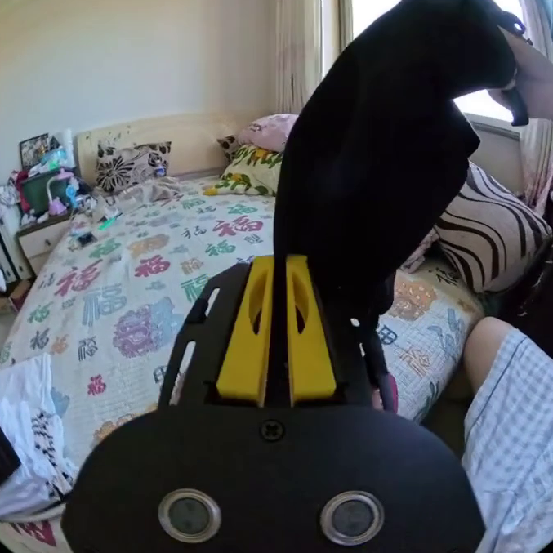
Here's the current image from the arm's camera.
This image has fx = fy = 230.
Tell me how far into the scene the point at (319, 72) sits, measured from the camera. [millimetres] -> 1420 mm from the camera.
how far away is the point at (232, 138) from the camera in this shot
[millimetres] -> It's about 1979 mm away.
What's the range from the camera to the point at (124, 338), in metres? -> Looks like 0.536 m.
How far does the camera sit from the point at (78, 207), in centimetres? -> Its depth is about 144.1 cm.
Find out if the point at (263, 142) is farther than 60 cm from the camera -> Yes
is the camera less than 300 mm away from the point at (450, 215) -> No
